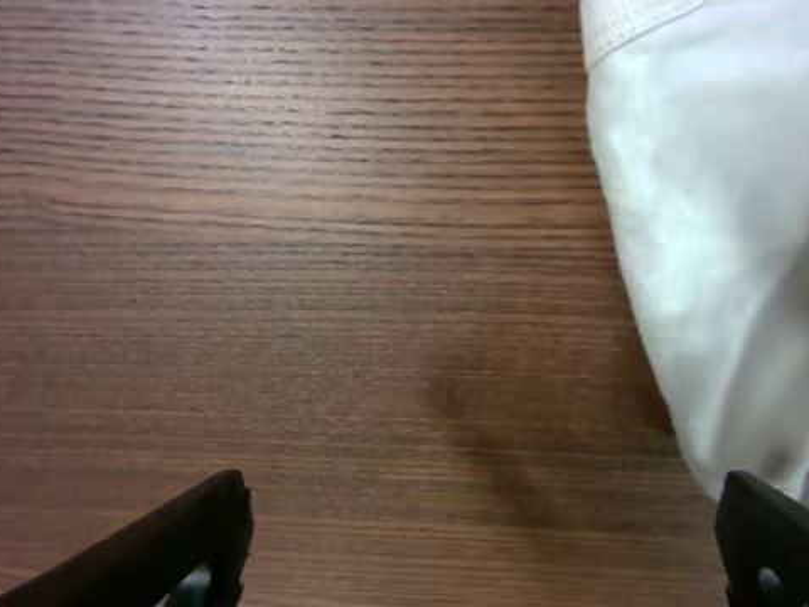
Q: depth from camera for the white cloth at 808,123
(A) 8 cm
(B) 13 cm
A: B
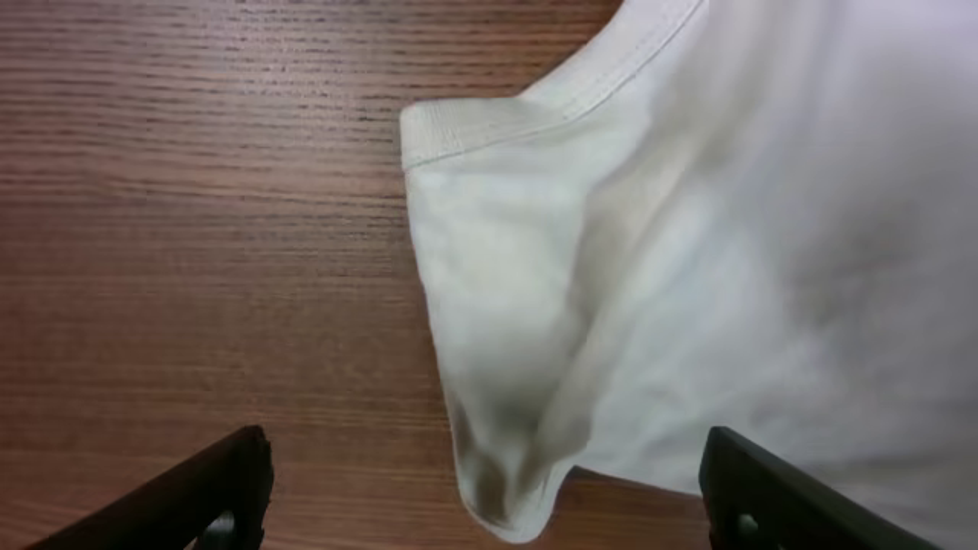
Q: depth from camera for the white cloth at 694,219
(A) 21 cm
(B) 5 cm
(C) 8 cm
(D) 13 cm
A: D
